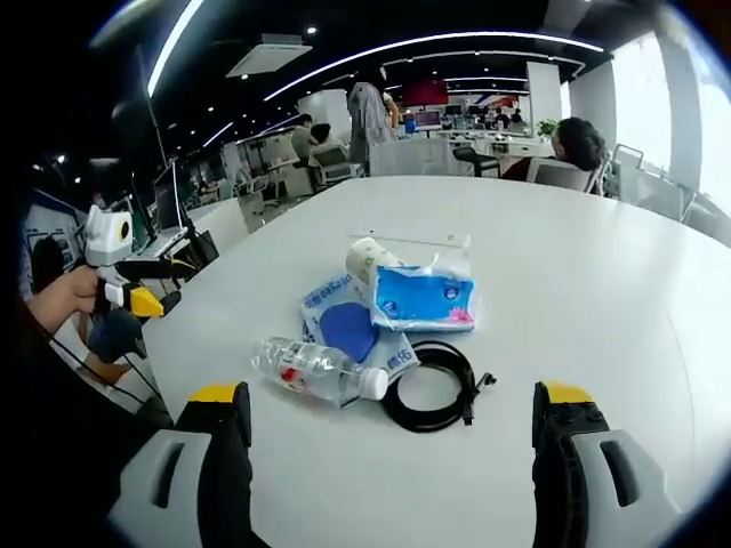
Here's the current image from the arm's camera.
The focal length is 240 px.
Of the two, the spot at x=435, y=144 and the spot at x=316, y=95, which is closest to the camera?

Pretty sure it's the spot at x=435, y=144.

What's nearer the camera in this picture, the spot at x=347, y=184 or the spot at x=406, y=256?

It looks like the spot at x=406, y=256 is nearer.

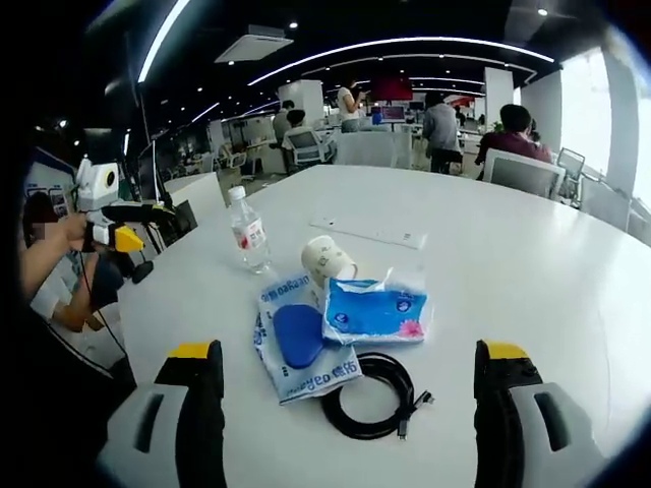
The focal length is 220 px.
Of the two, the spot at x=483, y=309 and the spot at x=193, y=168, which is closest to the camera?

Pretty sure it's the spot at x=483, y=309.

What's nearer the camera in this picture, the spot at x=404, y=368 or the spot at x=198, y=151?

It looks like the spot at x=404, y=368 is nearer.

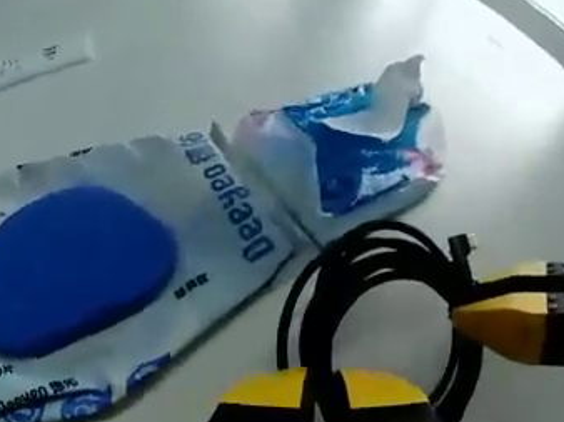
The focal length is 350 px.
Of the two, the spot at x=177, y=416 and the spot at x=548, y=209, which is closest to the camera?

Pretty sure it's the spot at x=177, y=416.

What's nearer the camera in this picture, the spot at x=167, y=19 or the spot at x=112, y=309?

It looks like the spot at x=112, y=309 is nearer.

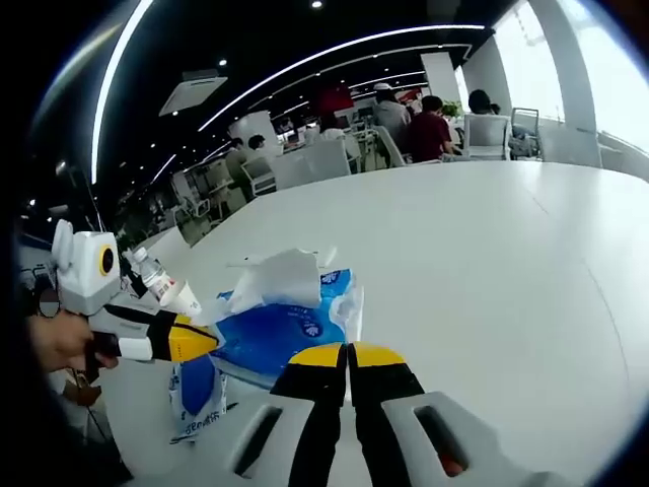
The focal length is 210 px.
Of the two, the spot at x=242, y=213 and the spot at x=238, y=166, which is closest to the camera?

Pretty sure it's the spot at x=242, y=213.

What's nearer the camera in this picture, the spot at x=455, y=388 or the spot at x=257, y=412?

It looks like the spot at x=257, y=412 is nearer.

